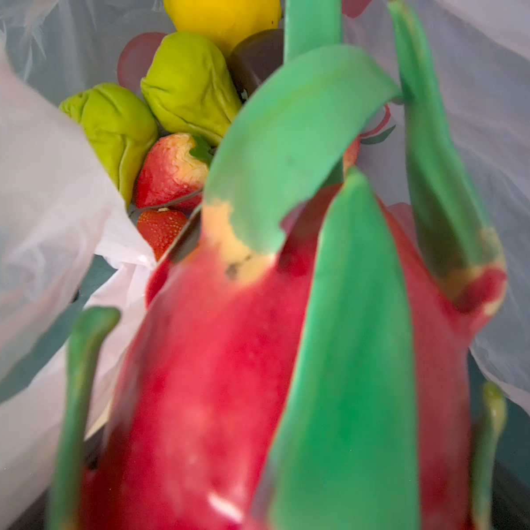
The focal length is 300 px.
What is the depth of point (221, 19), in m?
0.212
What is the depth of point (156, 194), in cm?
21.5
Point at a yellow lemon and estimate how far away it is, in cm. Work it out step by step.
Pixel: (226, 20)
Edge pixels: (176, 28), (272, 28)
Size in the image = 272 - 176 = 96 px
Physical size ≈ 7.2 cm
Distance from the camera = focal length × physical size / size in the image = 300 × 7.2 / 96 = 22.5 cm
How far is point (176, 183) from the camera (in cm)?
21.3
